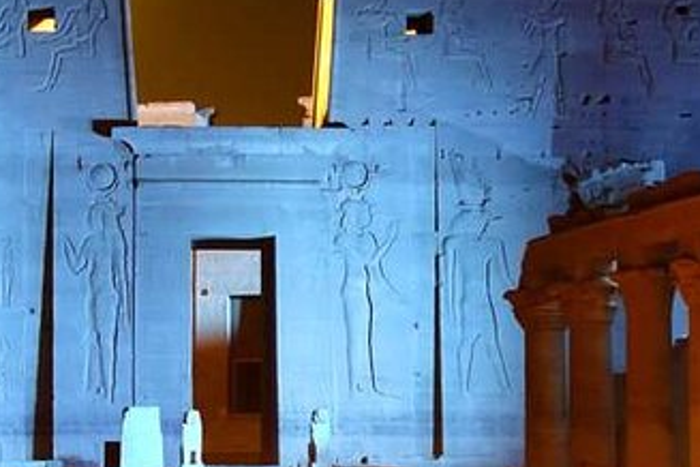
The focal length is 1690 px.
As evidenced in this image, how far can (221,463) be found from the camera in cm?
3650

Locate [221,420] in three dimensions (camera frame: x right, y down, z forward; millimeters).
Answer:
(-3307, 4824, 43282)

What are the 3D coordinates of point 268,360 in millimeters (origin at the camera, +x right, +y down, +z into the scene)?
(-1559, 2441, 32290)

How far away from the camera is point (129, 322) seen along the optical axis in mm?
31449

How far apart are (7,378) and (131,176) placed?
14.6ft

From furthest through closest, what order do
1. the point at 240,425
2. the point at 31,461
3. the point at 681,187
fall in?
the point at 240,425, the point at 31,461, the point at 681,187

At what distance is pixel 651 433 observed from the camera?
21.9 meters

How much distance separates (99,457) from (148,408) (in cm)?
180

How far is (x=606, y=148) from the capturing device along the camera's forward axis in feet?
107

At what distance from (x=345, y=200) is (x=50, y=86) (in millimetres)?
6028

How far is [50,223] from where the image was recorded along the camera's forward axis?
3164 cm

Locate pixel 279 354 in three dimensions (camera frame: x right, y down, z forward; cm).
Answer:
(-132, 226, 3154)

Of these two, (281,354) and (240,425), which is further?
(240,425)

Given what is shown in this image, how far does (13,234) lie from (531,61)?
34.1 ft

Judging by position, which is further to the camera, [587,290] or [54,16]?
[54,16]

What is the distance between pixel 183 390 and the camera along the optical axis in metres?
31.4

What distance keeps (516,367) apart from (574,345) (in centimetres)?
760

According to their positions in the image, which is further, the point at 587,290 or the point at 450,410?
the point at 450,410

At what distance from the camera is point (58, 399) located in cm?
3100

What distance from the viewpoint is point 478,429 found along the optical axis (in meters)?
31.4

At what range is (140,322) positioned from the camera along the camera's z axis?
103 feet

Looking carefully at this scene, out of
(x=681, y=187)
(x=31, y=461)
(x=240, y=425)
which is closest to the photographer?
(x=681, y=187)

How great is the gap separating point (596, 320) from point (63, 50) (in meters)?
13.0
